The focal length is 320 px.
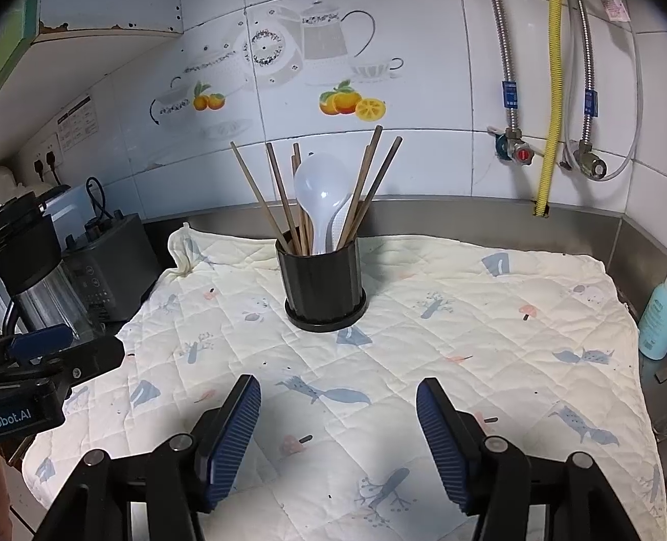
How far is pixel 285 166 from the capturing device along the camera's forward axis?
1.656 ft

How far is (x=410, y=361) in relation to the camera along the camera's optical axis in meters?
0.339

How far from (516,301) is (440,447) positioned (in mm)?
385

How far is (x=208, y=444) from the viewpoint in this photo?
73mm

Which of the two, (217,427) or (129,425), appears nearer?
(217,427)

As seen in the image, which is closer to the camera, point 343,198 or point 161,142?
point 343,198

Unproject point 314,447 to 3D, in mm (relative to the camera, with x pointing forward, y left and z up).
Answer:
(258, 18, -164)

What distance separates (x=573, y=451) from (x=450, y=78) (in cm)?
49.3

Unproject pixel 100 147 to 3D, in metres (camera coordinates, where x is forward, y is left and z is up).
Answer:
(0.529, 0.527, 0.293)

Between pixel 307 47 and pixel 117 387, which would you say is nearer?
pixel 117 387

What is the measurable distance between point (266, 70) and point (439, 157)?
0.306 metres

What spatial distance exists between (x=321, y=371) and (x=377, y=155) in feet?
1.088

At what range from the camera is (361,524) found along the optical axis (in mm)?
187

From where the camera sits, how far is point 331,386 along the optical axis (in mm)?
322

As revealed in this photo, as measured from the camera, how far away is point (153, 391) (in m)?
0.332

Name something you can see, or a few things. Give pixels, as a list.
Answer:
- blue soap bottle (665, 312)

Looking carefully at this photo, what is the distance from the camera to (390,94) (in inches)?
16.23

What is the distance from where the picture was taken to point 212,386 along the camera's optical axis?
335mm
